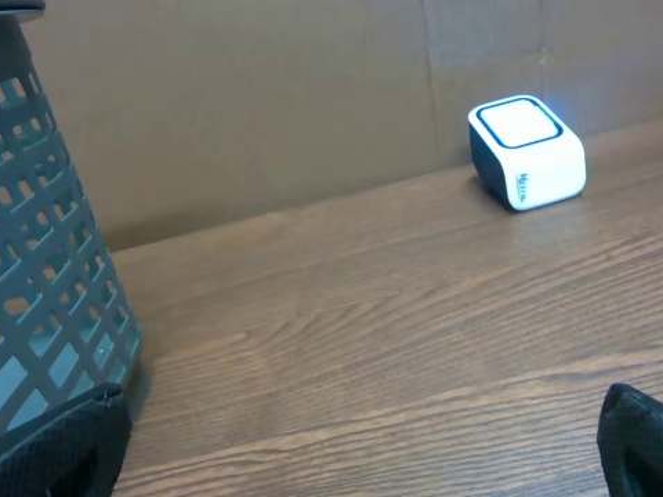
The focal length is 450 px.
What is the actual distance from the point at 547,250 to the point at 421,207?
6.67 inches

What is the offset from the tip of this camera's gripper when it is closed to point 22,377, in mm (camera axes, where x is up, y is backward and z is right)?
(-30, -134, -157)

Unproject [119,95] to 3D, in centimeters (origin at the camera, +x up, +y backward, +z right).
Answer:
(18.9, -56.8, -26.2)

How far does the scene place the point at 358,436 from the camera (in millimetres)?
282

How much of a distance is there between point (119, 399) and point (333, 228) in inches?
17.84

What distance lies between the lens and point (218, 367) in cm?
37.5

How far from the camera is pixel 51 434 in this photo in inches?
2.99

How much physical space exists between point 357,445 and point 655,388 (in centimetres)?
18.4

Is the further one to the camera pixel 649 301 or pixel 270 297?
pixel 270 297

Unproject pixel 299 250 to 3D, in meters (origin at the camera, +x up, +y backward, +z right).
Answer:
(-0.002, -0.516, -0.036)

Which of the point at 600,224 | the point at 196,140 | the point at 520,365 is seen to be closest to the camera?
the point at 520,365

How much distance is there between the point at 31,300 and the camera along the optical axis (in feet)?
0.825

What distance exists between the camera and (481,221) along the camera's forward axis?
47.2cm

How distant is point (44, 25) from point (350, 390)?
537 mm

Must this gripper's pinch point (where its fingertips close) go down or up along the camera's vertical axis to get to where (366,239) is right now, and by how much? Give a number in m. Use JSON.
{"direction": "up", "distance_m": 0.044}

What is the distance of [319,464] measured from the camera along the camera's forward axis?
10.75 inches

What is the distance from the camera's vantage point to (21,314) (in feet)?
0.796

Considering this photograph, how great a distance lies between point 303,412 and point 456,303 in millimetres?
152

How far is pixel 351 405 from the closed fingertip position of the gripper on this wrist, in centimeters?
22.3

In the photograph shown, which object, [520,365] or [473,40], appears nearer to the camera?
[520,365]

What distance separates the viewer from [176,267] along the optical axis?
0.557m

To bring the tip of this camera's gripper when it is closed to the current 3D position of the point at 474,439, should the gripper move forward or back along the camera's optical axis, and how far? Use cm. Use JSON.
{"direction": "forward", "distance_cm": 16.4}

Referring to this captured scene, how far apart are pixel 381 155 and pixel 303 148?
0.107 meters

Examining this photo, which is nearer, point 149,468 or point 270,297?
point 149,468

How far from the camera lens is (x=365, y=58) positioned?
55.3 centimetres

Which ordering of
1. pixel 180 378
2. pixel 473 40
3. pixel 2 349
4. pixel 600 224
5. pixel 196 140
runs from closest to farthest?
pixel 2 349, pixel 180 378, pixel 600 224, pixel 473 40, pixel 196 140

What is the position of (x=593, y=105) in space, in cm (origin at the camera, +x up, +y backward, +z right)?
(19.4, -58.6, 35.6)
